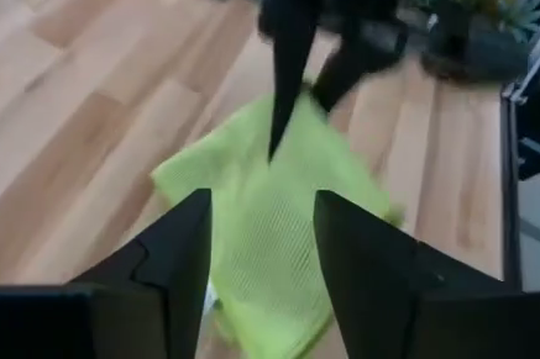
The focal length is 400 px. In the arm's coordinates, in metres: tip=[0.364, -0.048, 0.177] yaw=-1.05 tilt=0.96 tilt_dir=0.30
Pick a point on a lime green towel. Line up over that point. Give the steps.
Lime green towel: pixel (276, 313)
Going straight down, the gripper lands at: (163, 320)
Offset right in the picture ≈ 0.067 m
Offset up in the picture ≈ 0.002 m
Picture right, in the arm's axes = (cos(yaw), sin(yaw)) = (cos(-1.05), sin(-1.05)) = (0.498, -0.867)
Picture up, in the arm's axes = (-sin(yaw), cos(yaw)) = (0.867, 0.498)
Move = offset right · picture right + offset up · picture up = 0.067 · (0.498, -0.867) + 0.002 · (0.867, 0.498) = (0.035, -0.057) m
Goal = tip + move = (0.364, -0.048) + (0.035, -0.057) = (0.399, -0.105) m
Distance to move = √(0.035² + (-0.057)²) = 0.067 m
Already lined up (within 0.02 m)? 0.067 ≥ 0.02, so no
